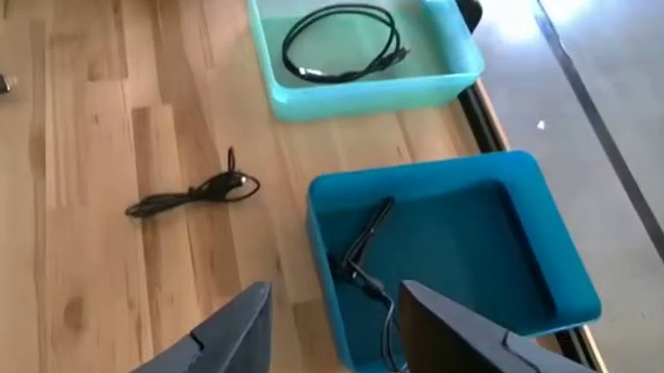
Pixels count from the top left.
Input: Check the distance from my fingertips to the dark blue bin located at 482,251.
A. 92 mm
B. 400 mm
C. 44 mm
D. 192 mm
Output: B. 400 mm
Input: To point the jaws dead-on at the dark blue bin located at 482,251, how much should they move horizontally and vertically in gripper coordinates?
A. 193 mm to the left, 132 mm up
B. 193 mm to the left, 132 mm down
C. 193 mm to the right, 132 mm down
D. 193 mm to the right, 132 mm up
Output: C. 193 mm to the right, 132 mm down
